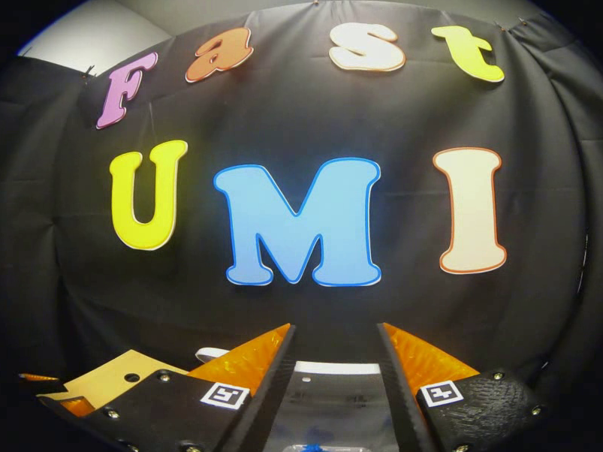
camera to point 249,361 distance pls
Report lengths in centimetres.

Its depth is about 10.0 cm.

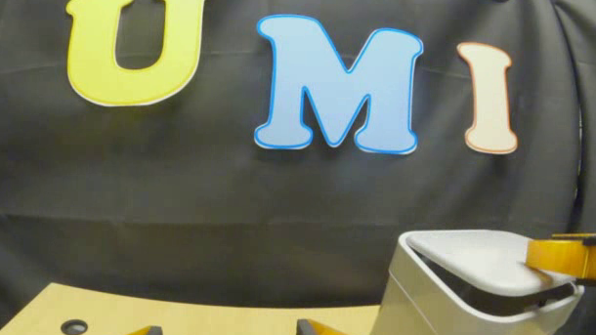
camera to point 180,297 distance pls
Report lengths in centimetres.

Its depth is about 64.3 cm.

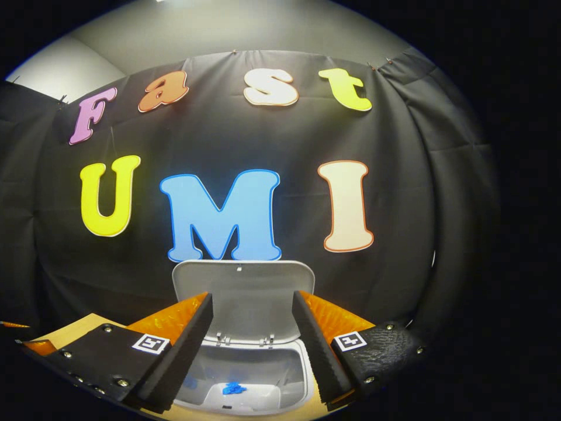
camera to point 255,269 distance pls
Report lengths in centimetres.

Its depth is about 22.1 cm.

